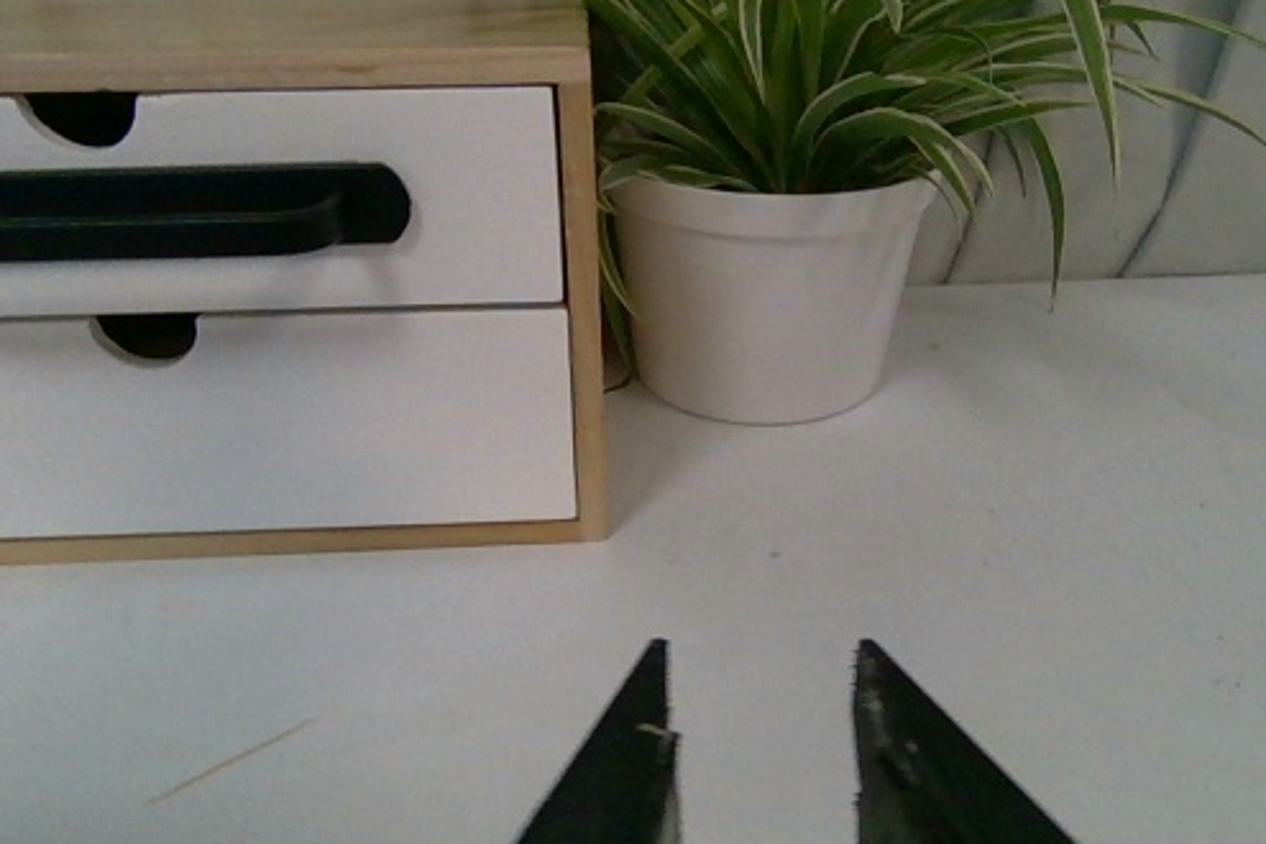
**Does the white pot have a width larger than 56 millimeters? True or false?**
True

**Give me the range from the camera to the white pot. In mm, please.**
Judging by eye, the white pot is 491 millimeters from the camera.

